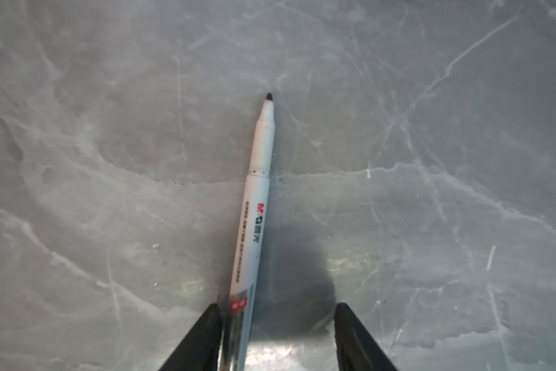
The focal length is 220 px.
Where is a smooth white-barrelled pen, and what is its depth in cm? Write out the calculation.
Position in the image: (257, 178)
Endpoints: (237, 241), (261, 244)
Size in pixels = sqrt((261 - 237)**2 + (244 - 241)**2) = 24 px
True size ~ 1.0 cm
Depth = focal length * true size / size in pixels = 220 * 1.0 / 24 = 9.2 cm
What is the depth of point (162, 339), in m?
0.097
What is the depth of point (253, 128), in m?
0.096
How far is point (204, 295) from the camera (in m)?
0.097
